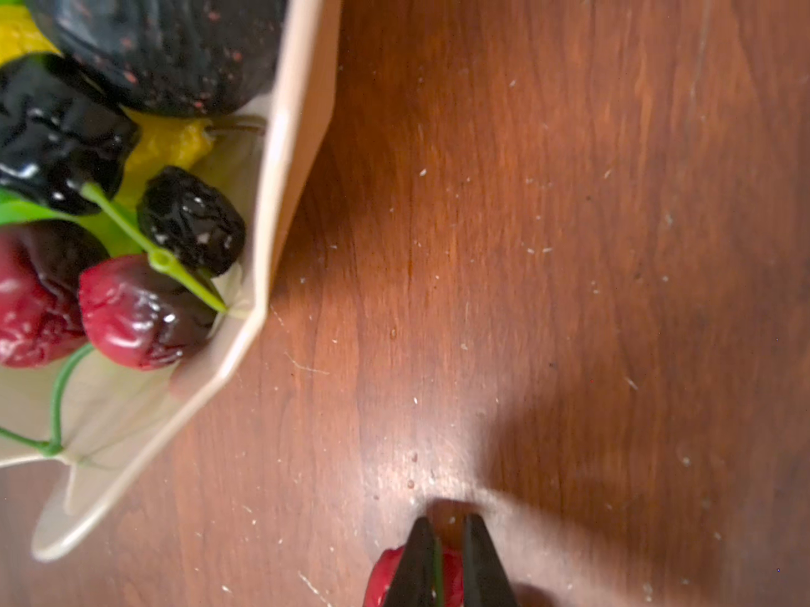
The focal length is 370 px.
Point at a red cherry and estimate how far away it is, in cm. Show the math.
Position in the image: (145, 320)
Opposite edges: (106, 356), (168, 277)
Apparent span = sqrt((168 - 106)^2 + (356 - 277)^2) = 100 px
True span ≈ 2.2 cm
Depth = focal length * true span / apparent span = 370 * 2.2 / 100 = 8.1 cm
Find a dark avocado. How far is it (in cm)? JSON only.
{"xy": [182, 59], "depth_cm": 8.3}
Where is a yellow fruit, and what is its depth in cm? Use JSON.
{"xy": [171, 142], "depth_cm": 10.6}
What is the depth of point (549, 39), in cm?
9.0
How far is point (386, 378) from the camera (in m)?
0.120
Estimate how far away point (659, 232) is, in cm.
8.5
